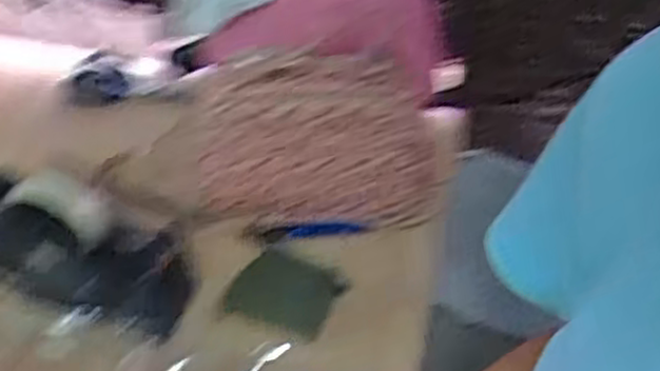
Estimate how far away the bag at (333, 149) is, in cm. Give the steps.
Edges: (198, 154), (438, 154)
Real size ≈ 22.9 cm
Size in pixels = 438 − 198 = 240 px
Focal length ≈ 820 px
Depth = focal length × real size ÷ size in pixels = 820 × 22.9 ÷ 240 = 78.2 cm
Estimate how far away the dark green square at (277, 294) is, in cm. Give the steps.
Edges: (236, 276), (332, 307)
Real size ≈ 9.4 cm
Size in pixels = √((332 − 236)² + (307 − 276)²) = 101 px
Depth = focal length × real size ÷ size in pixels = 820 × 9.4 ÷ 101 = 76.3 cm
